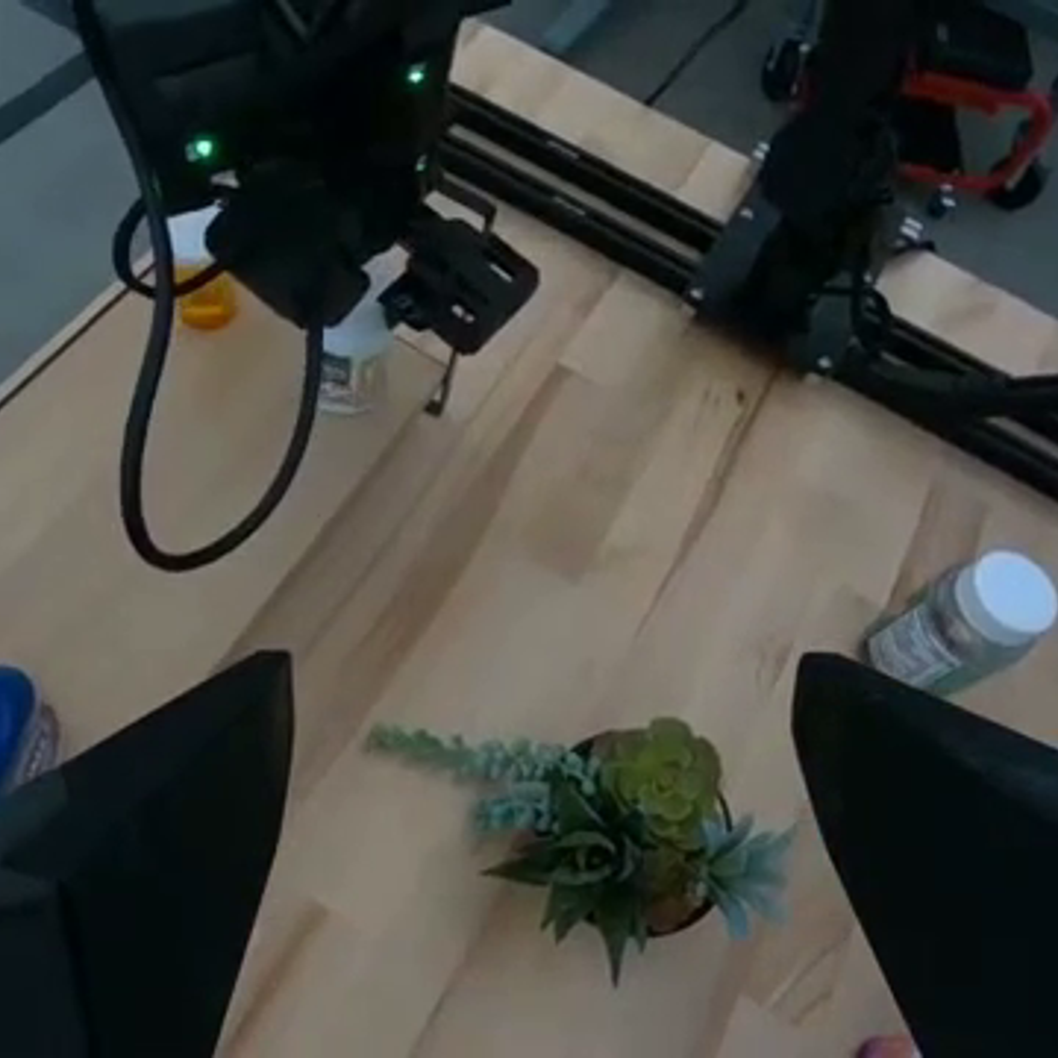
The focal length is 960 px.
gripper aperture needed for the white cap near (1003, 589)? 0.049 meters
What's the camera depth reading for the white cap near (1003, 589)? 0.521 meters
